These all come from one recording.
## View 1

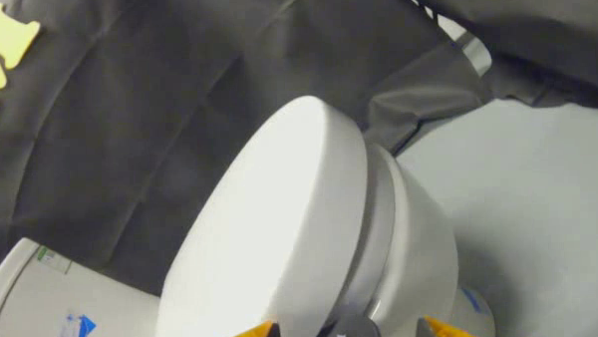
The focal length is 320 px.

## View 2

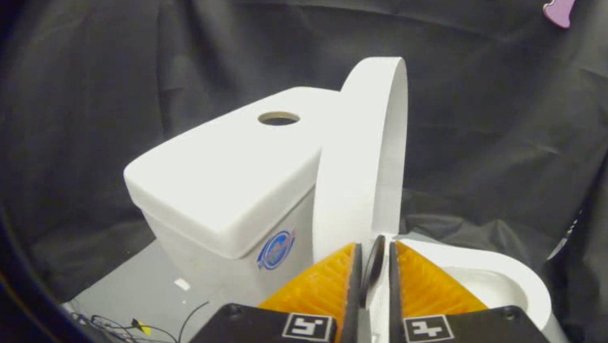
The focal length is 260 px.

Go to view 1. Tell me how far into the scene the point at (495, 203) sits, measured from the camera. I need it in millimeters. 580 mm.
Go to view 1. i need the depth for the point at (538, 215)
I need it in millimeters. 470 mm.
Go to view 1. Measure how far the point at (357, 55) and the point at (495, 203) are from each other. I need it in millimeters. 634 mm.
